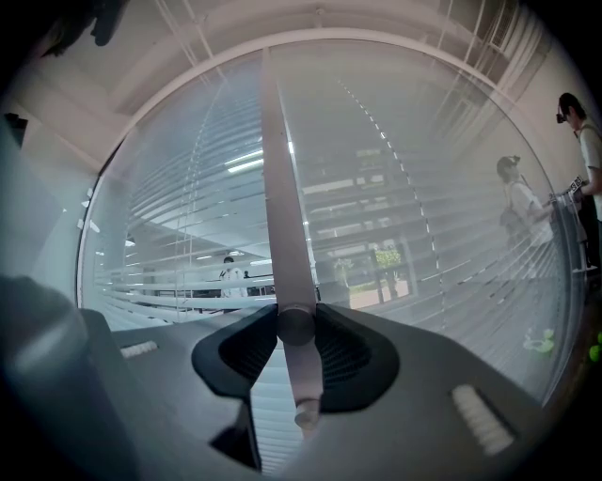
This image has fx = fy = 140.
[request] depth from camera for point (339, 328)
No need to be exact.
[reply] 3 in
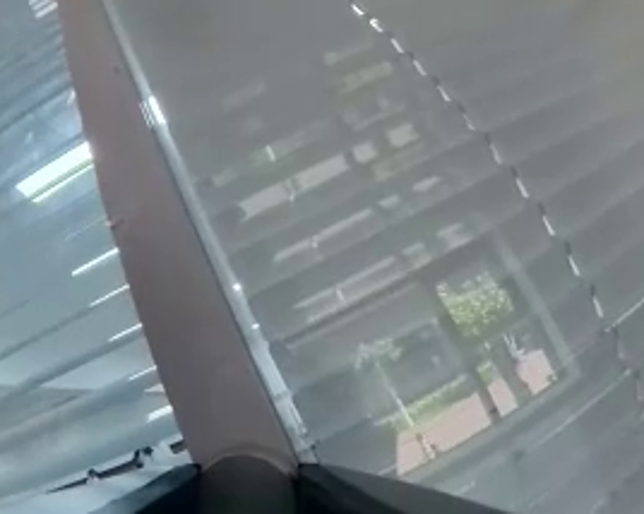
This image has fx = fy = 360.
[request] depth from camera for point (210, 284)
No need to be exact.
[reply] 5 in
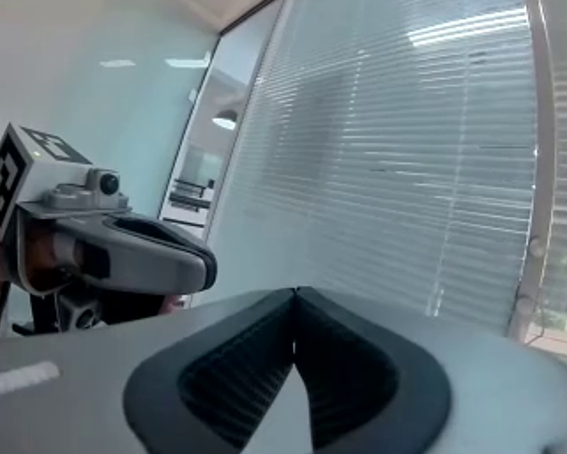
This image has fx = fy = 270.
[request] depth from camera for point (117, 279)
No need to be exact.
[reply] 6 in
